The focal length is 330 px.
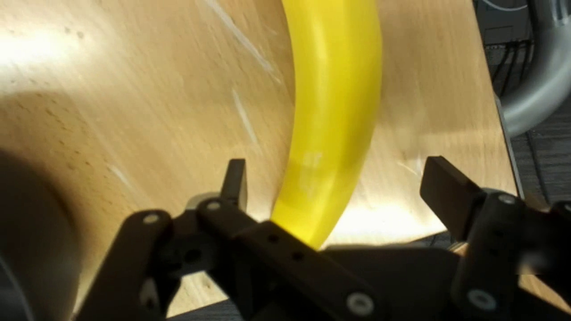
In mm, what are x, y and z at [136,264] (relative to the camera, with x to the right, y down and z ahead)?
(-39, 26, 84)

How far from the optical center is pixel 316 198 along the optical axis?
16.5 cm

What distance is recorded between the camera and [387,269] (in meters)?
0.086

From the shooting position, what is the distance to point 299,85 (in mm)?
156

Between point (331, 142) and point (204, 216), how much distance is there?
0.073 meters

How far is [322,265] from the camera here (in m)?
0.077

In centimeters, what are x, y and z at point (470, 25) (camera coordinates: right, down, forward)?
(9.6, -7.2, 17.2)

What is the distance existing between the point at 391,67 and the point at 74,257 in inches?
9.02

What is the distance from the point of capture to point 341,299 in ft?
0.223

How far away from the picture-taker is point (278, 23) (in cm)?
17.9

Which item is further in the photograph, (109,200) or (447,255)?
(109,200)

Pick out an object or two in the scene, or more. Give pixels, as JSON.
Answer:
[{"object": "metal rail", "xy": [548, 80]}]

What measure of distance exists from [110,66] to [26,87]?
0.188 feet

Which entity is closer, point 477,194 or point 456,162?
point 477,194

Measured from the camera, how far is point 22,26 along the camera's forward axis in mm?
192

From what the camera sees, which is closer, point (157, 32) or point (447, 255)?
point (447, 255)

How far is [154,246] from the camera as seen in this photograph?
0.092 meters

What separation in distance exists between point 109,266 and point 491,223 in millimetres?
105
